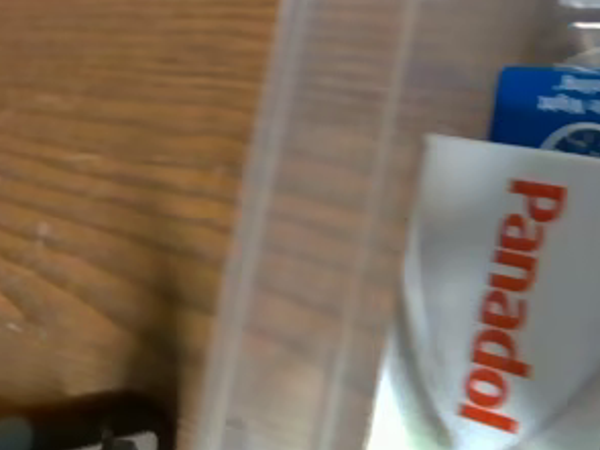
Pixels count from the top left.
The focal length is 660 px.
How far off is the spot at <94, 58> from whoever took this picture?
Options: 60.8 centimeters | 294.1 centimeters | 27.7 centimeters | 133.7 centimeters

27.7 centimeters

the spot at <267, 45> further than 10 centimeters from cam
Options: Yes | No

Yes

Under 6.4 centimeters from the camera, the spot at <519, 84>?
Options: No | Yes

No

